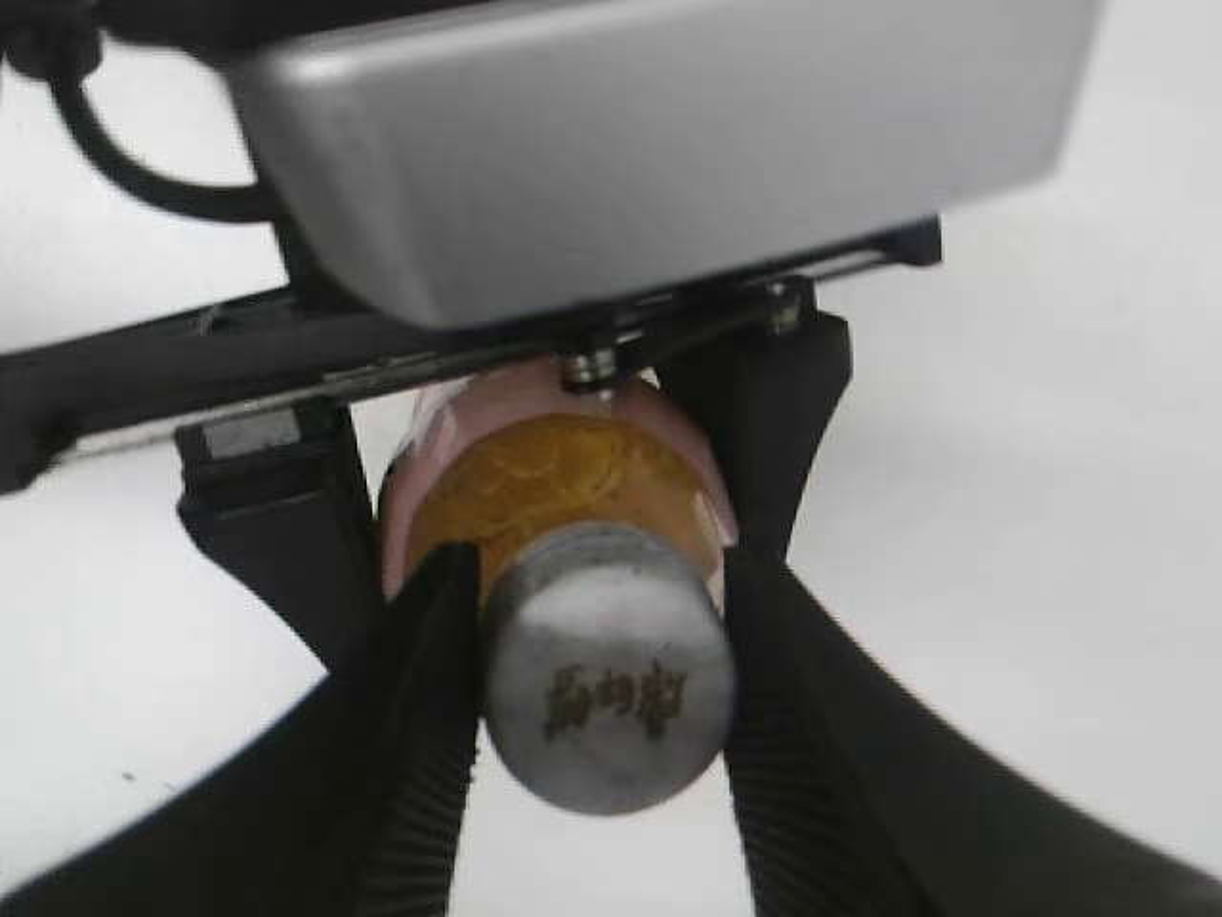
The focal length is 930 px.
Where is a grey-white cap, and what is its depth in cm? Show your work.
Pixel: (608, 702)
Edges: (610, 524), (610, 812)
Apparent span = 812 - 524 = 288 px
Real span ≈ 3.1 cm
Depth = focal length · real span / apparent span = 930 · 3.1 / 288 = 10.0 cm
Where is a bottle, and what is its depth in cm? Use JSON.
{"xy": [592, 505], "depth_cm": 13.0}
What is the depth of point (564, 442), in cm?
13.4
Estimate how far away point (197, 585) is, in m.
0.299
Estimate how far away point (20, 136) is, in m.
0.268
